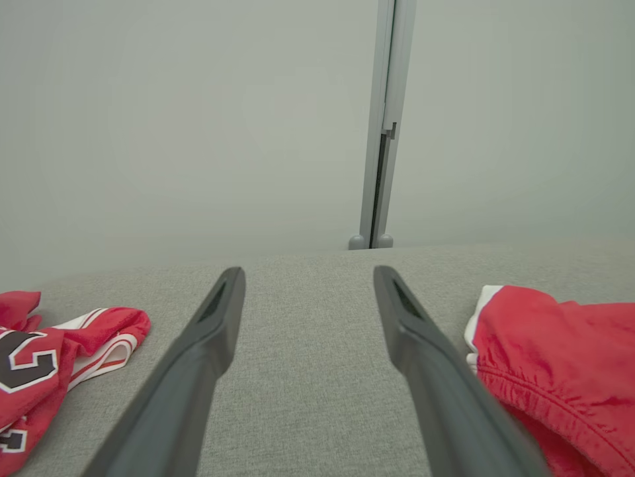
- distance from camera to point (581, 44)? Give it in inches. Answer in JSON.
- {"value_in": 27.0}
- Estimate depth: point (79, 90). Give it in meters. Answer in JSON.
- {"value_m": 0.605}
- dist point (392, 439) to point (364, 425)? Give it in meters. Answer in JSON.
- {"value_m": 0.020}
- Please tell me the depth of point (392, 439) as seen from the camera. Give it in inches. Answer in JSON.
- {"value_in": 8.1}
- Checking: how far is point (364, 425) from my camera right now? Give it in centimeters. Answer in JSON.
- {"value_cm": 21.5}
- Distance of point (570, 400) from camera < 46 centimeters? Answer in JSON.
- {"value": true}
